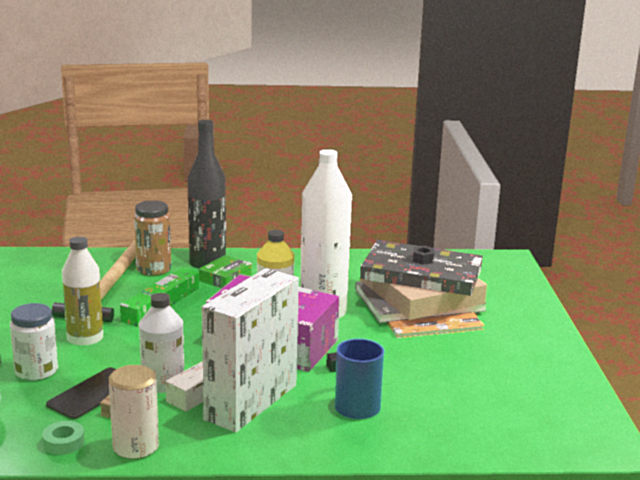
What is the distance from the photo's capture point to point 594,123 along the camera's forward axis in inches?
219.68

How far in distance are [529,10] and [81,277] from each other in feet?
7.154

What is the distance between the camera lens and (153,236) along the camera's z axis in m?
1.981

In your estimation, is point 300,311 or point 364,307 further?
point 364,307

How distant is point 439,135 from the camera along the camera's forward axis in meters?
3.544

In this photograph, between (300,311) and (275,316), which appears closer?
(275,316)

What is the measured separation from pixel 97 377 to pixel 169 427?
18.4cm

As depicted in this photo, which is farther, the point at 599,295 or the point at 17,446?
the point at 599,295

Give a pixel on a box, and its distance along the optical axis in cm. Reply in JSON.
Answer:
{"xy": [249, 348], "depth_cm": 149.6}

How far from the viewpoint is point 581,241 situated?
400.9 cm

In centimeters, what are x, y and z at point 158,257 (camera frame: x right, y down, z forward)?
(-32.0, 3.5, 200.1)

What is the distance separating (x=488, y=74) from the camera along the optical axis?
11.376 feet

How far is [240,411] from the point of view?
4.974ft

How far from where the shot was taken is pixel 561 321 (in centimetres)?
188.9

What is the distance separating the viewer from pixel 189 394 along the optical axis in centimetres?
156.4

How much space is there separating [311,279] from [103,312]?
380 mm

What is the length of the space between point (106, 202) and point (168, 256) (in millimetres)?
1024

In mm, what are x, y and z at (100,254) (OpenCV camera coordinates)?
(-459, 30, 2110)
